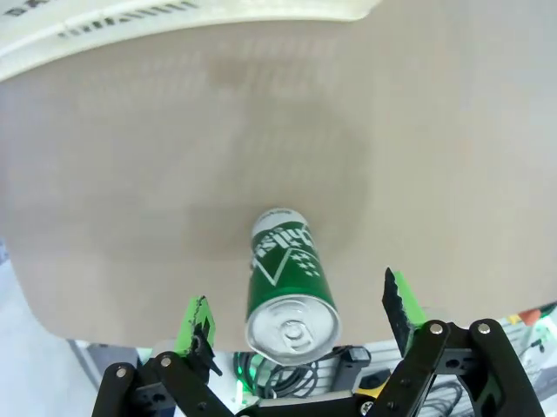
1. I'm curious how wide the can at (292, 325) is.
4.7 centimetres
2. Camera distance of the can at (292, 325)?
16.4 centimetres
